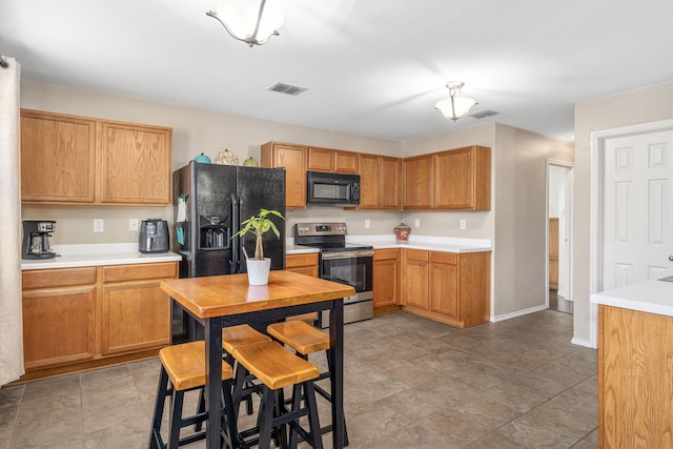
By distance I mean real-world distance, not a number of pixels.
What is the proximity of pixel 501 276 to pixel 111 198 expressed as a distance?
4.24m

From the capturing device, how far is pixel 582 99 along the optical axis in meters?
3.62

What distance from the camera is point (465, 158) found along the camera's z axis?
444 centimetres

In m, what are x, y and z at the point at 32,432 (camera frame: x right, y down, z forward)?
(-1.78, 1.22, 2.19)

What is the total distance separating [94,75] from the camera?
10.1 feet

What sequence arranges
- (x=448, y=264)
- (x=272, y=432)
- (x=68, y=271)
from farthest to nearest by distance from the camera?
(x=448, y=264)
(x=68, y=271)
(x=272, y=432)

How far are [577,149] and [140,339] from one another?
447cm

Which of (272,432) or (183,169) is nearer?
(272,432)

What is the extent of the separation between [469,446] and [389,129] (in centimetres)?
380

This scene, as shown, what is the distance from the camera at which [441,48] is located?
2.59 m

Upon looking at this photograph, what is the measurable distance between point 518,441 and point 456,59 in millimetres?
2520

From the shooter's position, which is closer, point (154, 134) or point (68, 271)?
point (68, 271)

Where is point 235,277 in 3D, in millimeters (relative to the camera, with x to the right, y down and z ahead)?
(-600, 311, 2213)

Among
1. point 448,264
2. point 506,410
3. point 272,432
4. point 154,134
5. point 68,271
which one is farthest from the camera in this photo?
point 448,264

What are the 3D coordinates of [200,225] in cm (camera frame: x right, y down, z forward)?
(-120, 1, 331)

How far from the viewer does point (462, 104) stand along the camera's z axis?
10.2ft

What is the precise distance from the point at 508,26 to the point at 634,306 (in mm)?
1712

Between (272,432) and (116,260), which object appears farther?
(116,260)

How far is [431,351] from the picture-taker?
138 inches

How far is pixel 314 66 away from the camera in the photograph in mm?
2893

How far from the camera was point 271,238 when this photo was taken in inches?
146

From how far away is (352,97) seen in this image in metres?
3.61

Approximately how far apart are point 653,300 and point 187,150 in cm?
392
